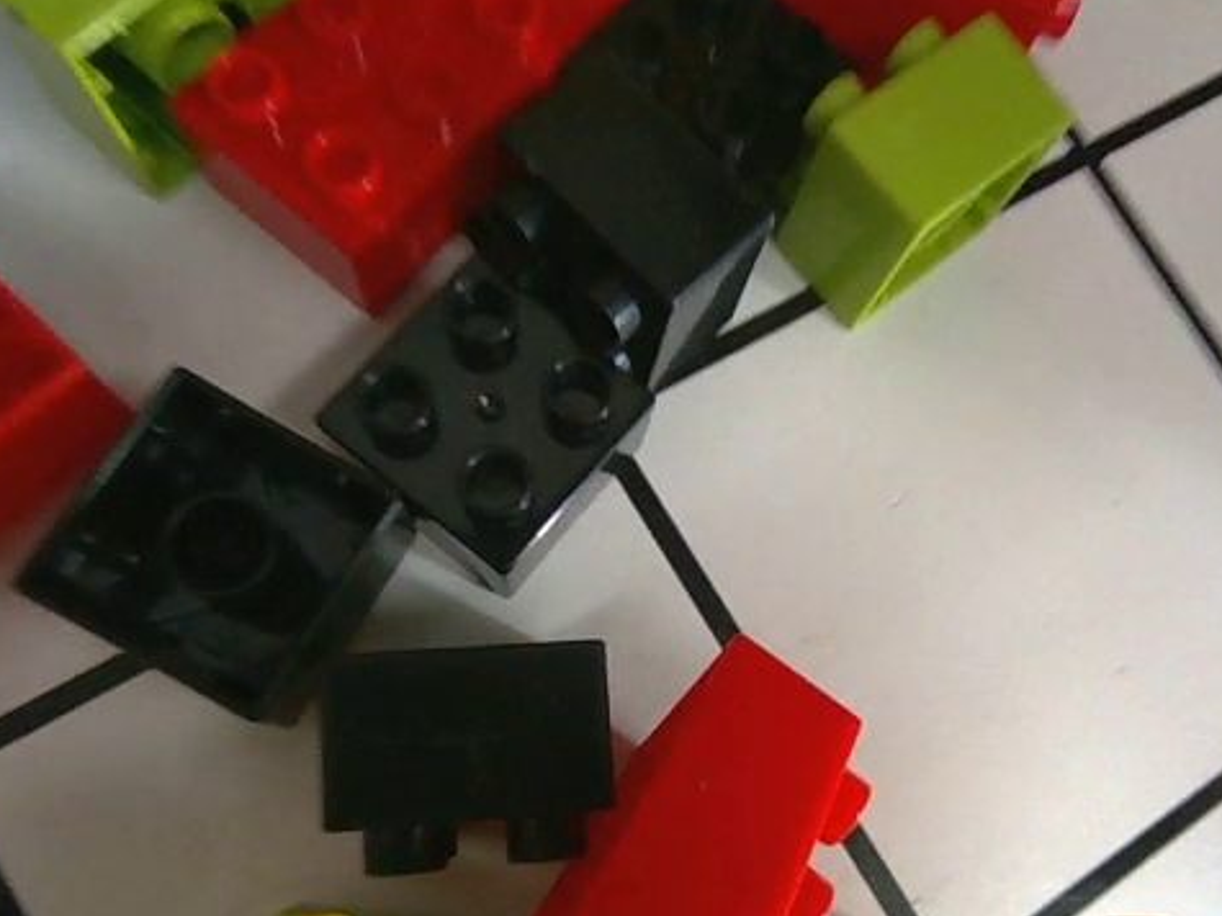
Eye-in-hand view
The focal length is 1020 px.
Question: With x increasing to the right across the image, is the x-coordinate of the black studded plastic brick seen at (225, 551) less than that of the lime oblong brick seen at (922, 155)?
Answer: Yes.

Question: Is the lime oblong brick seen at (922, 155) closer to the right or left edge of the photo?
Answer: Right.

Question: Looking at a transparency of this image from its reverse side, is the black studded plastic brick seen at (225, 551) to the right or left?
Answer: Right.

